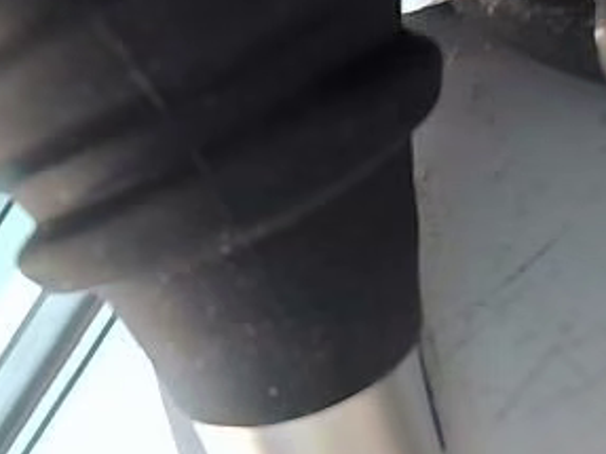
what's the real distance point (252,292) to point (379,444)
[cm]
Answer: roughly 2.4 cm
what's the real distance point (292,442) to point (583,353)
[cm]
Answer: roughly 4.1 cm
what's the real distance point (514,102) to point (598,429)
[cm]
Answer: roughly 4.4 cm
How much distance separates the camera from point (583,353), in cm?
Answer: roughly 8.6 cm
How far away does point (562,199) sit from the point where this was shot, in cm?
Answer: roughly 8.9 cm
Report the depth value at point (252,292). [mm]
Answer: roughly 63 mm
